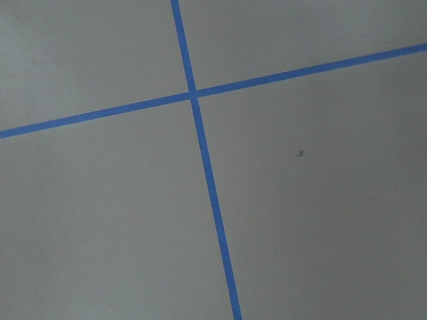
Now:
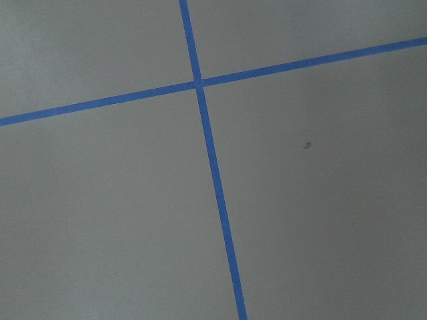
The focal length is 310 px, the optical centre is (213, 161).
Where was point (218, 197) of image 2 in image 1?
[213, 205]
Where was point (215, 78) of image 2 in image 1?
[209, 88]
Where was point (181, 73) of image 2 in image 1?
[175, 84]
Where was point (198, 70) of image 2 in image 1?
[192, 81]
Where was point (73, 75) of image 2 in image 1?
[71, 87]
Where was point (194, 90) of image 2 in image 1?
[189, 101]
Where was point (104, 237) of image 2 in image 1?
[103, 245]
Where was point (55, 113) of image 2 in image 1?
[54, 124]
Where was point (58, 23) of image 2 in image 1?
[56, 36]
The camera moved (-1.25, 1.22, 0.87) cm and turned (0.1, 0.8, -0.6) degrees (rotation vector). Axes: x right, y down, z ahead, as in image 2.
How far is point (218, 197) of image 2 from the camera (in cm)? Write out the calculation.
Match in image 1: (213, 205)
Lens distortion: small
Corrected for the turn = (213, 205) rotated by (-0.1, -0.8, 0.6) degrees = (208, 206)
Shift in x = 208 - 218 = -10 px
Pixels from centre = 208 - 213 = -5 px
Depth = (focal length × move right - pixels from centre × move ahead) / shift = (310 × (-1.25) - (-5) × 0.87) / (-10) = (-387.5 - (-4.35)) / (-10) = -383.15 / (-10) = 38.3 cm
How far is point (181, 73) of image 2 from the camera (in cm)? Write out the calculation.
Match in image 1: (175, 84)
Lens distortion: small
Corrected for the turn = (175, 84) rotated by (-0.1, -0.8, 0.6) degrees = (171, 84)
Shift in y = 84 - 73 = 11 px
Pixels from centre = 84 - 161 = -77 px
Depth = (focal length × move down - pixels from centre × move ahead) / shift = (310 × 1.22 - (-77) × 0.87) / 11 = (378.2 - (-66.99)) / 11 = 445.19 / 11 = 40.5 cm
